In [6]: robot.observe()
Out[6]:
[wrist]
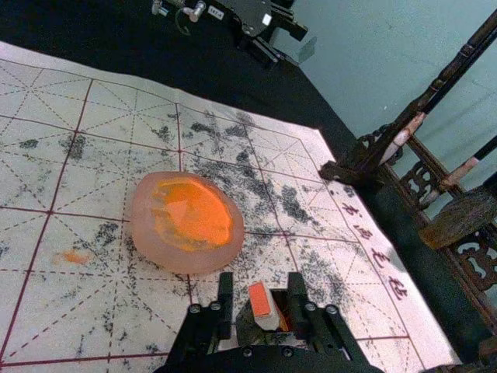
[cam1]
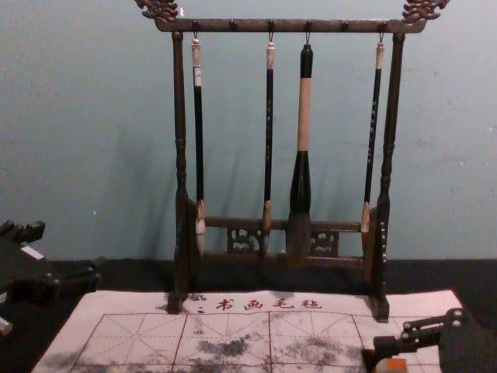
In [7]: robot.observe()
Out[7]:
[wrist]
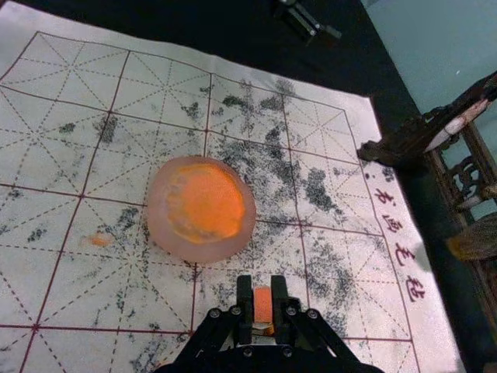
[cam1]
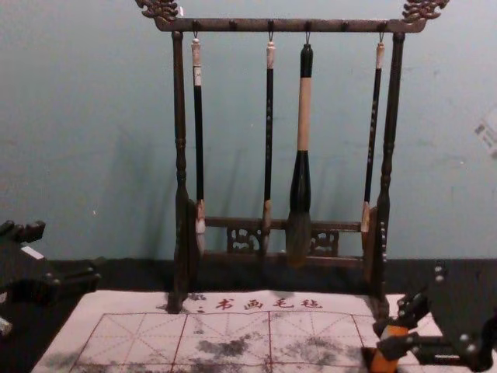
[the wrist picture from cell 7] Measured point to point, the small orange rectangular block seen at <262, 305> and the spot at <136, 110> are 25 centimetres apart.
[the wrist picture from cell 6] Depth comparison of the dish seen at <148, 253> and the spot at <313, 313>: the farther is the dish seen at <148, 253>.
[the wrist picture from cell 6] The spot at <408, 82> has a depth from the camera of 51 centimetres.
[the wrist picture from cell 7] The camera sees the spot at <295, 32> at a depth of 31 centimetres.
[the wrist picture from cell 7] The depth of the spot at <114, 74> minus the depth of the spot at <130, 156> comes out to 5 centimetres.
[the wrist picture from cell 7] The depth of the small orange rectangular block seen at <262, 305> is 15 centimetres.
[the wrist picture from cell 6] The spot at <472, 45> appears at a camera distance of 31 centimetres.
